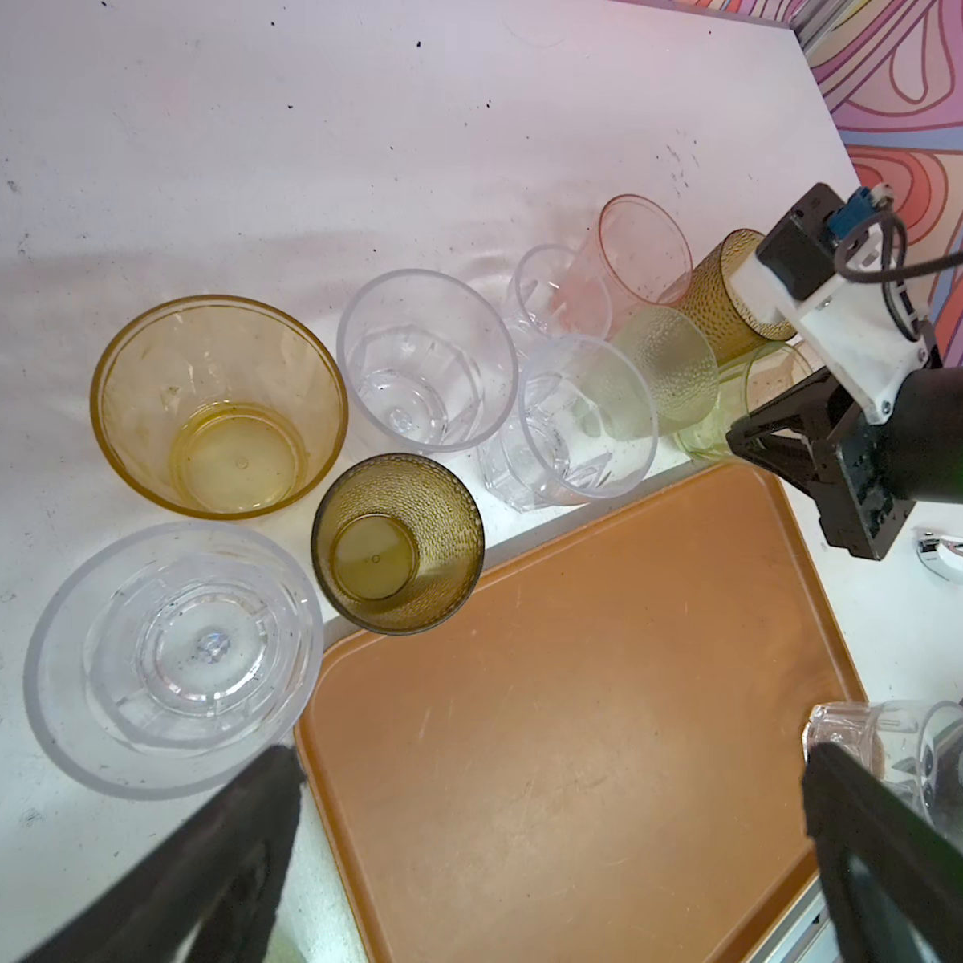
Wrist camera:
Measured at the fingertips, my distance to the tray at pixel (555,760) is 24.7 cm.
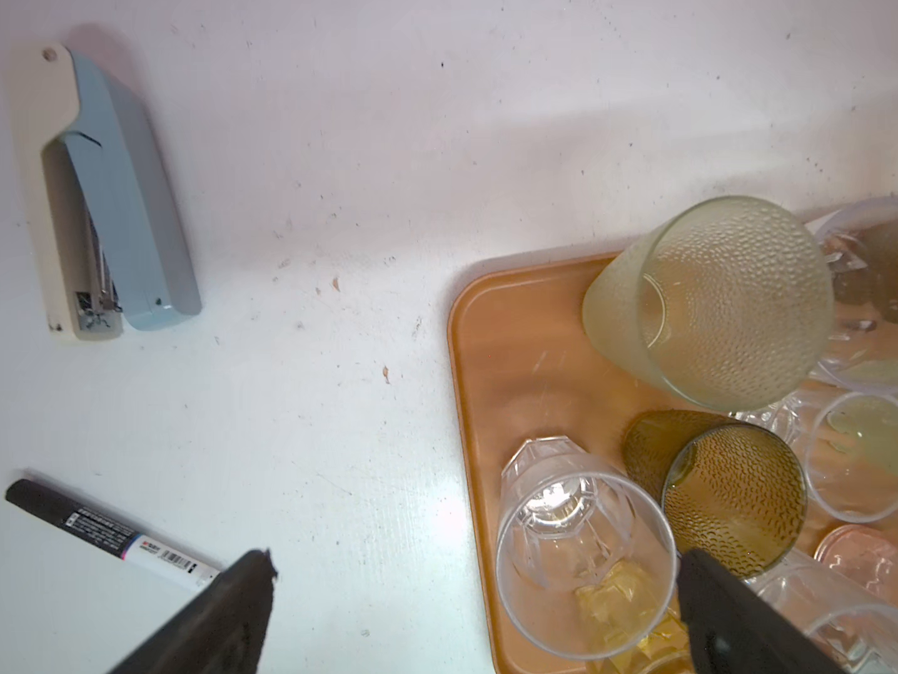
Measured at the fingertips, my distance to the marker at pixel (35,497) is 32.2 cm.
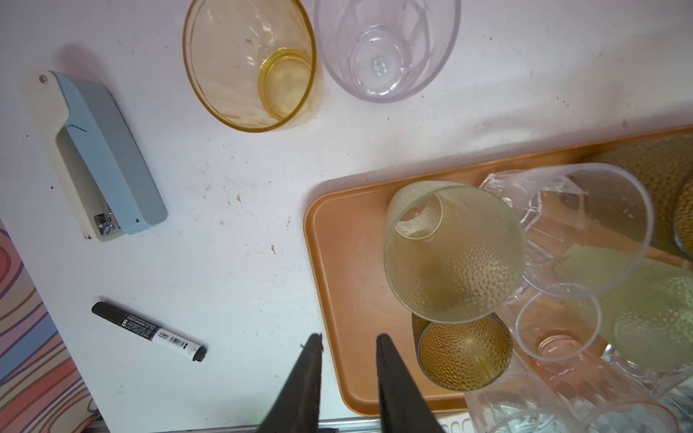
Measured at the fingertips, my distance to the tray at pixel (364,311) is 19.5 cm.
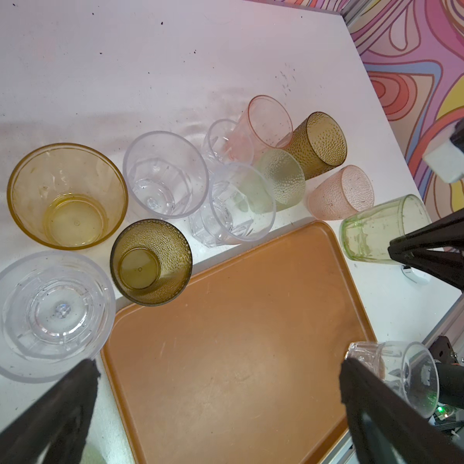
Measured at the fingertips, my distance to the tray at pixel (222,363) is 24.5 cm.
